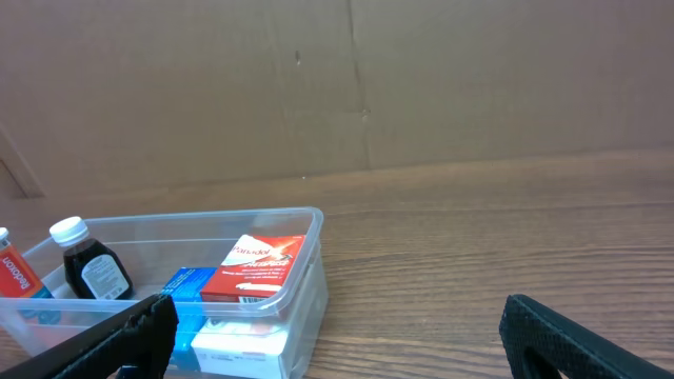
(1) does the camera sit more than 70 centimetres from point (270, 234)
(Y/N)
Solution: N
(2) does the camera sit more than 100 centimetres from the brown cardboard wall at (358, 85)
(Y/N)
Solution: N
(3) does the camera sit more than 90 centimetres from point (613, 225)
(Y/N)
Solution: N
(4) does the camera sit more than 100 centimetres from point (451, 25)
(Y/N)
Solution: N
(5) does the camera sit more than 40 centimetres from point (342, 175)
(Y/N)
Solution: Y
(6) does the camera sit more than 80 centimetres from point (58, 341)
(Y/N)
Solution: N
